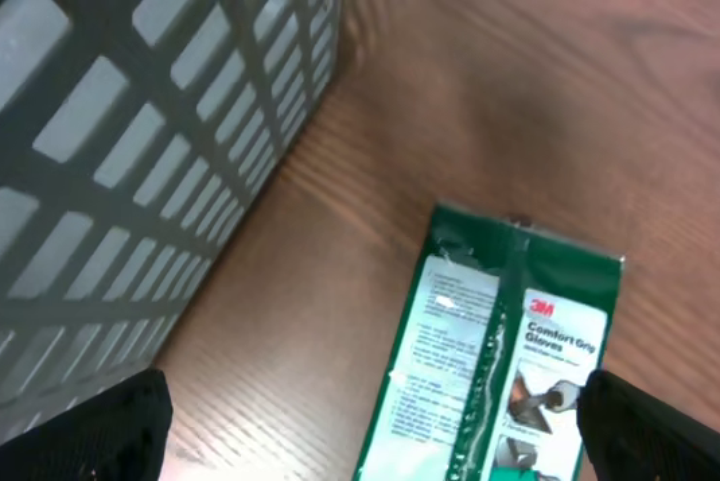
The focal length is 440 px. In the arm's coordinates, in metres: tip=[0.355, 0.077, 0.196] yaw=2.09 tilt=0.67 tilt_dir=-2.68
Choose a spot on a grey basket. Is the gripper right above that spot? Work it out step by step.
Grey basket: pixel (129, 103)
Where the gripper would land: (356, 353)
Offset right in the picture ~ -0.064 m
Offset up in the picture ~ 0.072 m
Picture right, in the arm's axes = (cos(yaw), sin(yaw)) = (cos(2.09), sin(2.09)) = (-0.496, 0.868)
Picture up, in the arm's axes = (-sin(yaw), cos(yaw)) = (-0.868, -0.496)
Move = offset right * picture right + offset up * picture up = -0.064 * (-0.496, 0.868) + 0.072 * (-0.868, -0.496) = (-0.031, -0.091) m
New position = tip + move = (0.355, 0.077) + (-0.031, -0.091) = (0.324, -0.014) m
Distance to move = sqrt((-0.031)**2 + (-0.091)**2) = 0.096 m
Lined up (within 0.02 m)? 0.096 >= 0.02, so no
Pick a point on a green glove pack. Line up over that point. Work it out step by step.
Green glove pack: pixel (506, 321)
Where the gripper would land: (356, 353)
Offset right in the picture ~ 0.098 m
Offset up in the picture ~ 0.022 m
Picture right, in the arm's axes = (cos(yaw), sin(yaw)) = (cos(2.09), sin(2.09)) = (-0.496, 0.868)
Picture up, in the arm's axes = (-sin(yaw), cos(yaw)) = (-0.868, -0.496)
Move = offset right * picture right + offset up * picture up = 0.098 * (-0.496, 0.868) + 0.022 * (-0.868, -0.496) = (-0.068, 0.074) m
New position = tip + move = (0.355, 0.077) + (-0.068, 0.074) = (0.287, 0.151) m
Distance to move = sqrt((-0.068)**2 + 0.074**2) = 0.100 m
Lined up before moving (within 0.02 m)? 0.100 >= 0.02, so no
